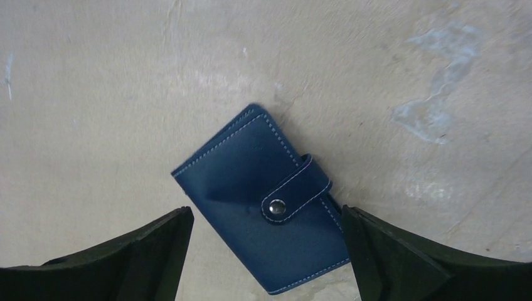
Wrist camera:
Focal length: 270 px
depth of the card holder
Measure in meters. Return JSON.
=> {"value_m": 0.161}
Can u tell how long the card holder is
Measure in meters. Return JSON.
=> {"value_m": 0.109}
